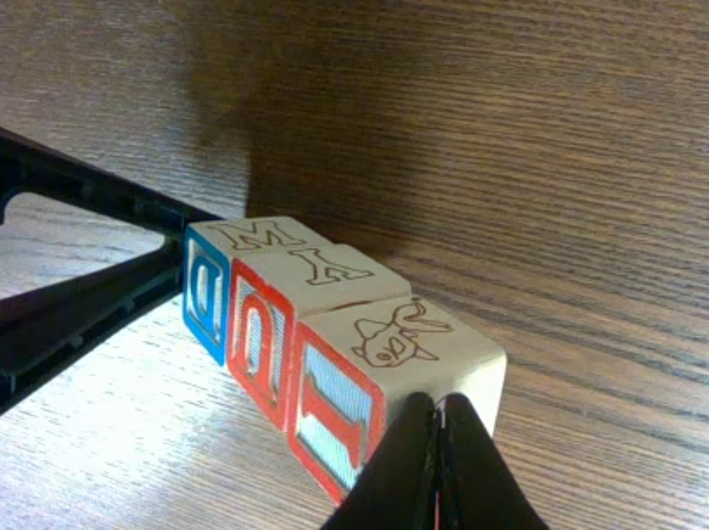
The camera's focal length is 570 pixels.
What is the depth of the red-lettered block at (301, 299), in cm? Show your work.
Actual size: about 4.1 cm
Edges: (233, 375), (349, 246)
Size in the image = sqrt((349 - 233)^2 + (375 - 246)^2) = 173 px
Distance = focal length * actual size / size in the image = 570 * 4.1 / 173 = 13.5 cm
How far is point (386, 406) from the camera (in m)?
0.092
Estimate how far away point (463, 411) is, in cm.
8.3
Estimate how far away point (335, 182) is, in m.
0.165
